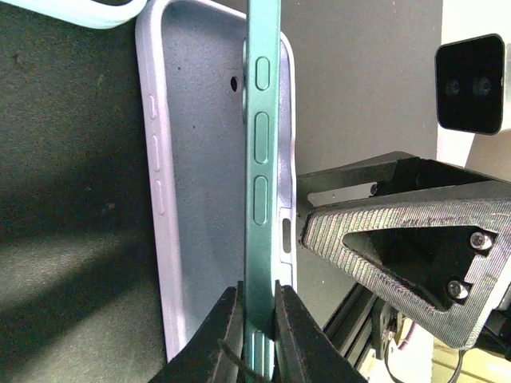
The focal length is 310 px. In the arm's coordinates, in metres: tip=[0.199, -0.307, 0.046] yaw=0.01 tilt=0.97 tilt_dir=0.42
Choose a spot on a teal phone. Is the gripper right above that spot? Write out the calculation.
Teal phone: at (260, 183)
Going straight down, the gripper lands at: (179, 274)
Error right in the image ≈ -0.009 m (measured parallel to the ground, though from here the point appears right of the landing spot)
Error up in the image ≈ 0.037 m
Image right, in the arm's axes = (cos(yaw), sin(yaw)) = (cos(0.01), sin(0.01)) = (1.000, 0.010)
Image up, in the arm's axes = (-sin(yaw), cos(yaw)) = (-0.010, 1.000)
Move = error right × image right + error up × image up = -0.009 × (1.000, 0.010) + 0.037 × (-0.010, 1.000) = (-0.009, 0.037) m
Goal = tip + move = (0.199, -0.307) + (-0.009, 0.037) = (0.190, -0.270) m
Length of the move = √((-0.009)² + 0.037²) = 0.038 m
Lined up (within 0.02 m)? 0.038 ≥ 0.02, so no
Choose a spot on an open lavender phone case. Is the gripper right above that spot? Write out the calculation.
Open lavender phone case: at (200, 167)
Going straight down, the gripper lands at: (179, 274)
Error right in the image ≈ 0.010 m
Error up in the image ≈ 0.040 m
Image right, in the arm's axes = (cos(yaw), sin(yaw)) = (cos(0.01), sin(0.01)) = (1.000, 0.010)
Image up, in the arm's axes = (-sin(yaw), cos(yaw)) = (-0.010, 1.000)
Move = error right × image right + error up × image up = 0.010 × (1.000, 0.010) + 0.040 × (-0.010, 1.000) = (0.010, 0.040) m
Goal = tip + move = (0.199, -0.307) + (0.010, 0.040) = (0.209, -0.267) m
Length of the move = √(0.010² + 0.040²) = 0.041 m
Lined up (within 0.02 m)? 0.041 ≥ 0.02, so no
